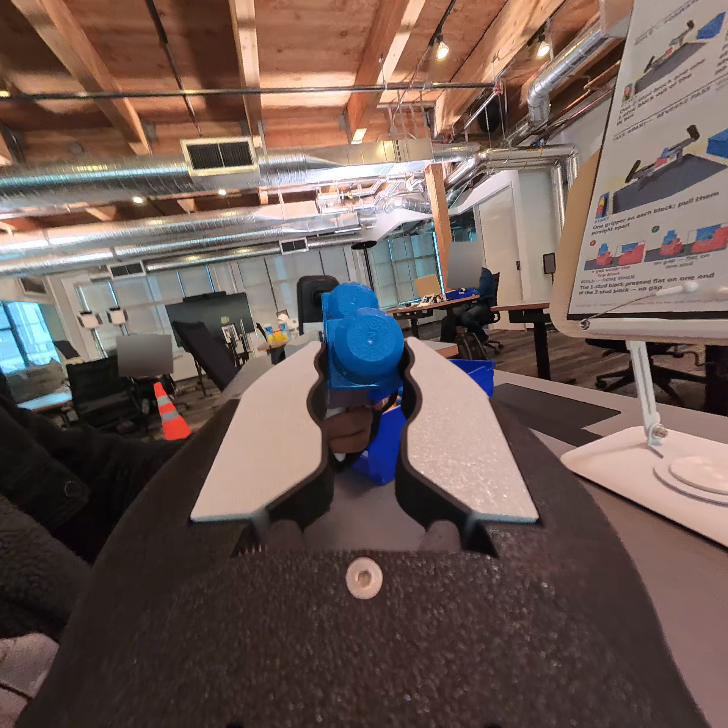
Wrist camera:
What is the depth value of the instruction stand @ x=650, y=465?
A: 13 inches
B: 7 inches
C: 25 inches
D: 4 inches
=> A
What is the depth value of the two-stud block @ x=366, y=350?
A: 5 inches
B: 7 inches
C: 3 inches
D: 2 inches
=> A
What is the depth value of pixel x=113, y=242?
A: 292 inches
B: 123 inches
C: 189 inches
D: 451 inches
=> C
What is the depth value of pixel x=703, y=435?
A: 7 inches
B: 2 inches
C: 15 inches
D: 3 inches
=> C
